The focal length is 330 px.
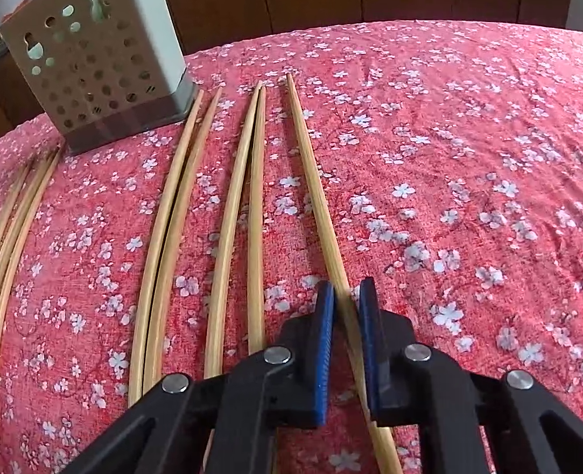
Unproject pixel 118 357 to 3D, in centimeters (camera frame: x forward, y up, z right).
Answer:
(13.4, -5.7, -8.3)

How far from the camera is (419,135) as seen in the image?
0.181 metres

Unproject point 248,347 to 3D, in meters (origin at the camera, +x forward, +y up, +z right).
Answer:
(0.127, -0.044, -0.018)

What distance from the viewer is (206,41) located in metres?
1.169

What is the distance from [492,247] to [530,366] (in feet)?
0.184

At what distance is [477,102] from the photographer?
0.190m

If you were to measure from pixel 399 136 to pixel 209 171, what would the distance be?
116mm

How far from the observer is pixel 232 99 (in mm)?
239

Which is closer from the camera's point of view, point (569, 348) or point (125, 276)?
point (569, 348)

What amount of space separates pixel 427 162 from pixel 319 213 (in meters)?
0.067

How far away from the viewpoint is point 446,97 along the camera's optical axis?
0.197 metres

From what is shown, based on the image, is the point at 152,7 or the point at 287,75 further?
the point at 287,75

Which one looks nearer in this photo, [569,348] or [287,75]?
[569,348]

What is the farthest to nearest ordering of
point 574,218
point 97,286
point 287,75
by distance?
point 287,75 → point 97,286 → point 574,218

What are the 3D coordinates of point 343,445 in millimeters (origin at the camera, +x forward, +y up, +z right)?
(98, -73, 15)

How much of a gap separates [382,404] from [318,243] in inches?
3.53

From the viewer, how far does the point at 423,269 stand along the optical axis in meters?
0.129

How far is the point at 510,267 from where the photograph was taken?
11.9cm

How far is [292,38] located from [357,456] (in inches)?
13.40

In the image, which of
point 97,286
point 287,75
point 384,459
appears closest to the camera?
point 384,459

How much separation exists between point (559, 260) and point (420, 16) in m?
1.446

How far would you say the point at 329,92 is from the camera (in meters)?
0.220

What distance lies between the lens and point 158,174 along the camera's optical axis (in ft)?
0.664
